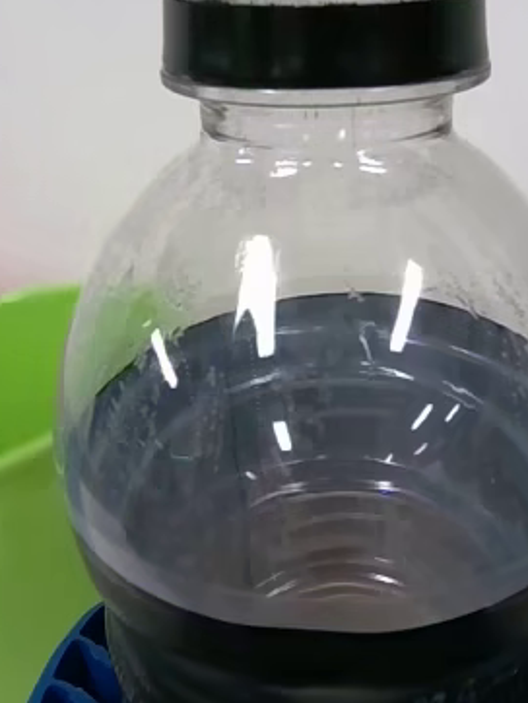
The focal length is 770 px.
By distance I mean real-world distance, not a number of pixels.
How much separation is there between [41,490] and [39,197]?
0.906 ft

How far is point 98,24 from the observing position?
40.3 cm

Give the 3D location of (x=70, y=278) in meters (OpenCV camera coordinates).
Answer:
(-0.116, -0.044, 0.475)

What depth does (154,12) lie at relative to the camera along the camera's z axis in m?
0.395

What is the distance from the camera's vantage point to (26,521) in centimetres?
21.9

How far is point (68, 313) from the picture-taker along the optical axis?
1.159ft

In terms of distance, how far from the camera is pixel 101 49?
40.8cm

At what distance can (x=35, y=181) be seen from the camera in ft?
1.476

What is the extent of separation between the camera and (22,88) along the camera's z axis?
42.6 centimetres

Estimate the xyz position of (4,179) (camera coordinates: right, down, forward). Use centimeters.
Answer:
(-14.9, -9.9, 45.3)

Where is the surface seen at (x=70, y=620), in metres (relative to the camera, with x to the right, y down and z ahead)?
(-0.058, 0.081, 0.237)

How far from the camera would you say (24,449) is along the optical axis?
0.216 meters

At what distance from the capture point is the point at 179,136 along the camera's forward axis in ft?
1.387
